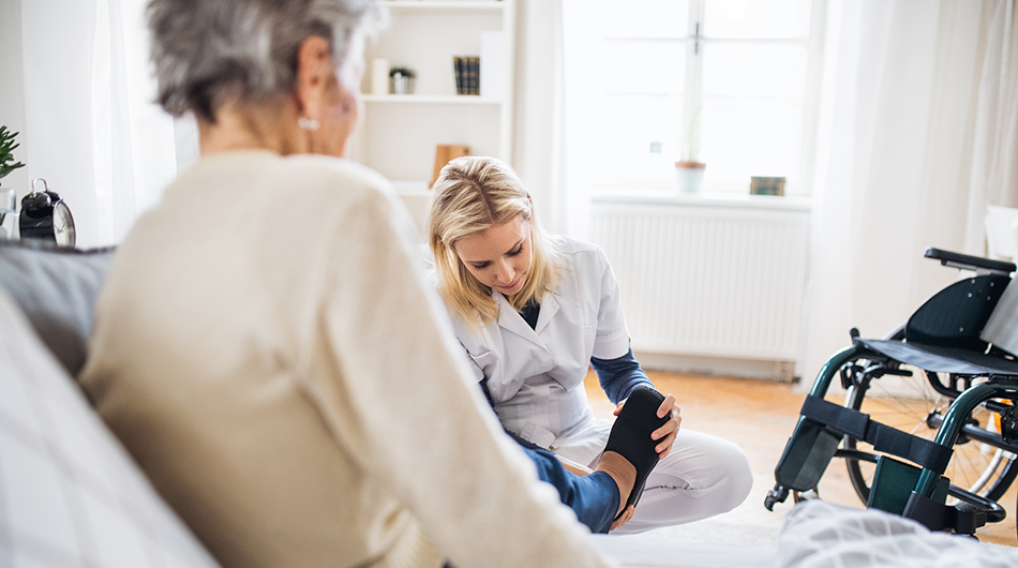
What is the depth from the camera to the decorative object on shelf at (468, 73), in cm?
302.5
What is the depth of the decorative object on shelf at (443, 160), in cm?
306.6
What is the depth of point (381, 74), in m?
3.057
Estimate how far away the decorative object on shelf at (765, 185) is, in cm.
310.5
